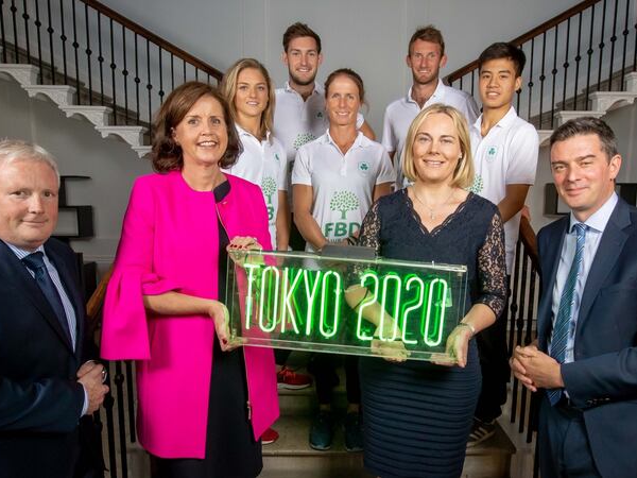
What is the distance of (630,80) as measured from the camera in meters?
5.20

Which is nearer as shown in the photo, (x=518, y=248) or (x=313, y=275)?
(x=313, y=275)

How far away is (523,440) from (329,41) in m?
5.17

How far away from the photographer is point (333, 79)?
2.36 m

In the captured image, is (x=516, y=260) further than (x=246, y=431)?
Yes

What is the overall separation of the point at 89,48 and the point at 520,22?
542 centimetres

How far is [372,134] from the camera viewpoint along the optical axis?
2.81 meters

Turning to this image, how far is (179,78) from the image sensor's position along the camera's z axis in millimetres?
6300

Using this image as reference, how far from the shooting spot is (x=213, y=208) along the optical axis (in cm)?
152

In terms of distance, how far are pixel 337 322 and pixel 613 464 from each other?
0.89m

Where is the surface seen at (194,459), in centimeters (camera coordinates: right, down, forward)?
(-39, 69, 150)

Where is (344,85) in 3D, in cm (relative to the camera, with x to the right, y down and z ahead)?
(13, -75, 233)

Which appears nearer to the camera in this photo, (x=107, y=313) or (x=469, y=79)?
(x=107, y=313)

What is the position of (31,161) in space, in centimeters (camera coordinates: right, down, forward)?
(-74, -20, 122)

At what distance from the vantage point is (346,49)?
6184 millimetres

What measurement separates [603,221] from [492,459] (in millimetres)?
1663

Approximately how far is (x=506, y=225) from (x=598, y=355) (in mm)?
1141

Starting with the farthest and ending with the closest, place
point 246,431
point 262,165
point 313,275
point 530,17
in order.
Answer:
point 530,17 → point 262,165 → point 246,431 → point 313,275

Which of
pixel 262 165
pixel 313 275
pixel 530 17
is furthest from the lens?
pixel 530 17

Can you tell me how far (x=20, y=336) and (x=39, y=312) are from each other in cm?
7

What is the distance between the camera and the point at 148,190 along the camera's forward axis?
1.47 m

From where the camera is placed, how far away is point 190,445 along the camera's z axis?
1481 mm

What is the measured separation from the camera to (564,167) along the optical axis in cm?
145
